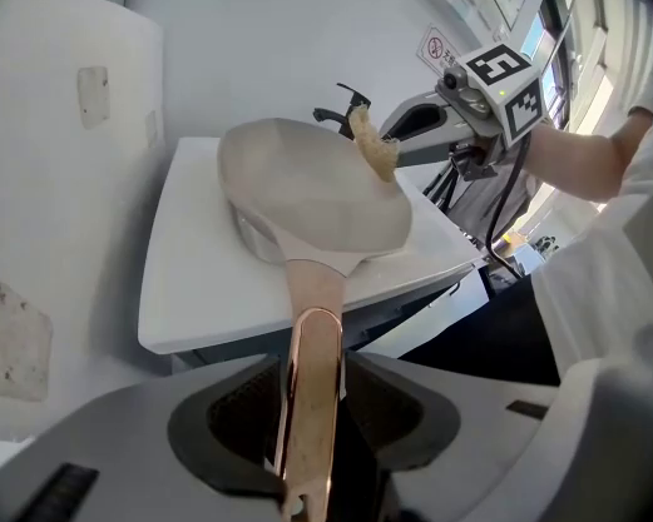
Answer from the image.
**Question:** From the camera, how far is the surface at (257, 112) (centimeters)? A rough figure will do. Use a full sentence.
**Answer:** The surface at (257, 112) is at a depth of 34 centimeters.

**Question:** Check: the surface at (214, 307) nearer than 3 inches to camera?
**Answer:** no

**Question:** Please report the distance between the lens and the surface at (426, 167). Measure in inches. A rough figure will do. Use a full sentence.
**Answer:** In this image, the depth of the surface at (426, 167) is roughly 26 inches.

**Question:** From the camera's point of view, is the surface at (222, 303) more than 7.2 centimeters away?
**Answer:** yes

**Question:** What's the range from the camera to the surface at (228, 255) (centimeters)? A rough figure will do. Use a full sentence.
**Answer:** Looking through the camera, the surface at (228, 255) is about 18 centimeters away.

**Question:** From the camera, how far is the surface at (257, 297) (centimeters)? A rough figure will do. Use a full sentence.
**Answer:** The estimated depth of the surface at (257, 297) from the camera is 17 centimeters.

